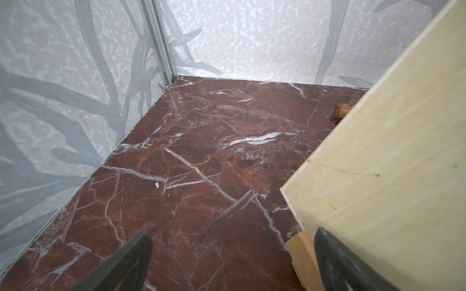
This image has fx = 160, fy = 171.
so is the pale wooden board at <377, 186> left of the tool tip or what
Answer yes or no.
No
Estimate the distance from the camera to the pale wooden board at <377, 186>.
3.3in
